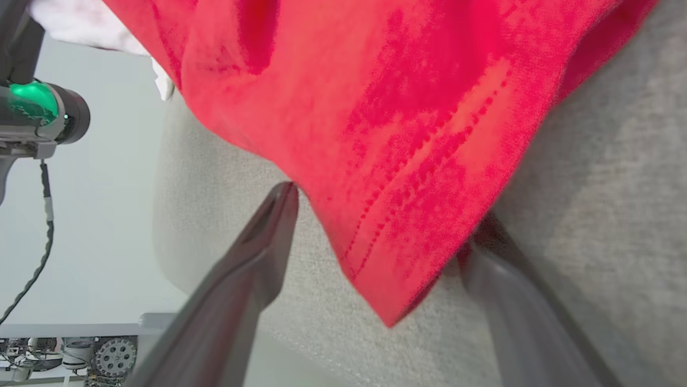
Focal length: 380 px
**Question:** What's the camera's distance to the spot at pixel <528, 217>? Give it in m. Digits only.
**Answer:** 0.087

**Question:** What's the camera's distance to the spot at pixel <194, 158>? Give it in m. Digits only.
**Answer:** 0.332

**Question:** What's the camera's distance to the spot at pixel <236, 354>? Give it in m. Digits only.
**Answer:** 0.071

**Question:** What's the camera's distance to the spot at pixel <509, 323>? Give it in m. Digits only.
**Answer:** 0.069

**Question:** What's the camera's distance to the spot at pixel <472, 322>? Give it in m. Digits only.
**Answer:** 0.106

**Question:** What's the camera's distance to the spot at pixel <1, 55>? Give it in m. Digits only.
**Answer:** 0.187

